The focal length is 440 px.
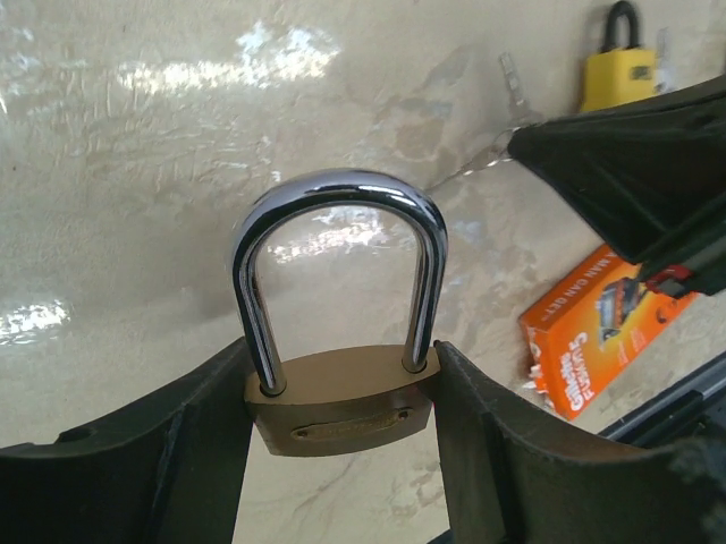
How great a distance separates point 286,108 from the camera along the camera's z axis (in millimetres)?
192

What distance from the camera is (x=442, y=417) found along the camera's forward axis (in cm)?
12.2

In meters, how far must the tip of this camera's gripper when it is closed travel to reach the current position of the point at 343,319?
0.09

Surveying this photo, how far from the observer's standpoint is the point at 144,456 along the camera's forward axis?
6.7 cm

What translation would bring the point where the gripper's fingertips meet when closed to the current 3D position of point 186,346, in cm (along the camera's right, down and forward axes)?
(-7.6, 0.8, 5.4)

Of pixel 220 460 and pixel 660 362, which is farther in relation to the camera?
pixel 660 362

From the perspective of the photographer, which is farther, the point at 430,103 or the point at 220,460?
the point at 430,103

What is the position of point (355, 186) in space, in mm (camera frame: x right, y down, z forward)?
(-2, -15, 75)

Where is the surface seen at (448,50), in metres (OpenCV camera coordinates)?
(0.039, -0.114, 0.221)

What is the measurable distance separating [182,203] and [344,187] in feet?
0.43

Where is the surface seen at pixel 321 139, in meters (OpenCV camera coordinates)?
(-0.022, -0.063, 0.204)

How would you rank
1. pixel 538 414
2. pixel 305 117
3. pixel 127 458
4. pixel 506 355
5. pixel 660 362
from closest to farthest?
pixel 127 458, pixel 538 414, pixel 305 117, pixel 506 355, pixel 660 362

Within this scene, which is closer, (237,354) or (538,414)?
(538,414)

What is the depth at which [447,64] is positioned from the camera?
223mm

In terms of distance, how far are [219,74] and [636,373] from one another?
0.43 meters

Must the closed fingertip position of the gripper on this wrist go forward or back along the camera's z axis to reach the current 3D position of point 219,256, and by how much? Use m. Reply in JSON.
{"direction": "forward", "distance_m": 0.049}

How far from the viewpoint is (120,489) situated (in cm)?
6.1

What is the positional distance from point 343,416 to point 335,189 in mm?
67

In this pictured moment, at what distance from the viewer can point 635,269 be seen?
31.9cm

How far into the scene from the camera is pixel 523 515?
6.2cm

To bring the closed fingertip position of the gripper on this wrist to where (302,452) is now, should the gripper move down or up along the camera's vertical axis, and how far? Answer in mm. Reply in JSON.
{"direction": "down", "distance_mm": 25}

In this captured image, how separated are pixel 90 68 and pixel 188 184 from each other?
0.168ft

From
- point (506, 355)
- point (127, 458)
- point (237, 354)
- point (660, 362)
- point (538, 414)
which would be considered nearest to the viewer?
point (127, 458)

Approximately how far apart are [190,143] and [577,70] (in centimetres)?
22.9

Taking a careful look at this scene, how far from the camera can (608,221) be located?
0.654ft

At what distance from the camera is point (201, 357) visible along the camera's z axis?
0.21m

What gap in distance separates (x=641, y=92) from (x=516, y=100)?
7.7 cm
